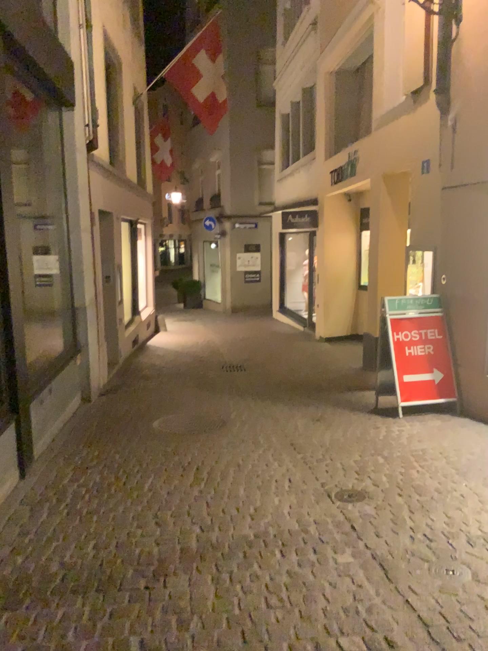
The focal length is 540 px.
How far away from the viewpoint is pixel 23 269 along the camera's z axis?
12.8 ft

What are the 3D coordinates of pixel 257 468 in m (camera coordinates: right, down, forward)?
(0.10, 1.13, 4.11)

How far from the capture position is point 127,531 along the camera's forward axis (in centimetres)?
309

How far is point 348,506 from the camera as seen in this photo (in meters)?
3.41

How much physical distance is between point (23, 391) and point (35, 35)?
2747mm

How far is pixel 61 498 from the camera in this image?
3545 millimetres

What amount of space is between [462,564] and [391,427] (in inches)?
88.7

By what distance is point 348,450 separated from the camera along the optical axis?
4434 mm

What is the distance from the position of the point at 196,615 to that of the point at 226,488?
138cm

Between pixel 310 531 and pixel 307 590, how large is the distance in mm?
569

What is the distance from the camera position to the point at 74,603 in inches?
95.0

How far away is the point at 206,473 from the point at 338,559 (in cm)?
143

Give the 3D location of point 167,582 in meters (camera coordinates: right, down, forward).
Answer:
(-0.36, 1.26, 2.59)

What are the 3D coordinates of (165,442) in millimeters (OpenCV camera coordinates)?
(-670, 1069, 4684)

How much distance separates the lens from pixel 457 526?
3.09m

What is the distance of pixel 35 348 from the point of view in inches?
184

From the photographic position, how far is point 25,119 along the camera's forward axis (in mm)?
3988
